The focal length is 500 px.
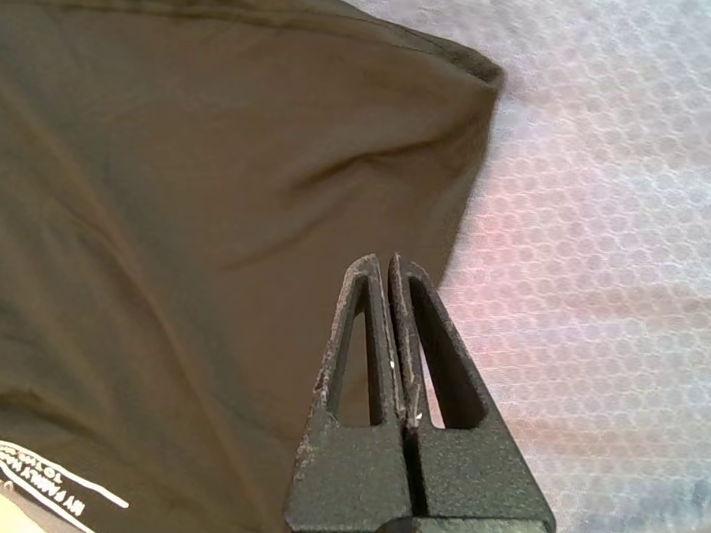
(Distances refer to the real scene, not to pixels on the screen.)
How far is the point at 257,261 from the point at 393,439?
6.99 inches

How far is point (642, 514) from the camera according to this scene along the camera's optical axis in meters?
0.204

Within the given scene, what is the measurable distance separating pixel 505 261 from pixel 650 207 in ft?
0.199

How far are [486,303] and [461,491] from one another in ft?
0.515

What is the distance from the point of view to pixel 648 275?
20.3 cm

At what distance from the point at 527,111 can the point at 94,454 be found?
0.292 meters

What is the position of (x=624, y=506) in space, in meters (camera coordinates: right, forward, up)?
(0.112, 0.206, -0.100)

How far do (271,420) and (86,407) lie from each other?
11.4 cm

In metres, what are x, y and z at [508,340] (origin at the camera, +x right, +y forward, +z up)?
(0.067, 0.219, -0.033)

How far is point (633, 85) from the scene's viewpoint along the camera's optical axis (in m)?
0.203

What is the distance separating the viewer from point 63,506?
0.296 meters

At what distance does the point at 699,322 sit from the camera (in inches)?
7.82

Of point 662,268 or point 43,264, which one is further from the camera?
point 43,264

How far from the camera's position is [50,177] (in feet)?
0.889

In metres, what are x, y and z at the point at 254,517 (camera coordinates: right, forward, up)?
(-0.051, 0.244, -0.125)

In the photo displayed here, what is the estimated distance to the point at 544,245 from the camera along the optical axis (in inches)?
8.45

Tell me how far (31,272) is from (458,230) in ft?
0.790

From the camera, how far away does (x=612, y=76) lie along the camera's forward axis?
205 mm

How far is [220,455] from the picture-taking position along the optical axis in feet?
0.823
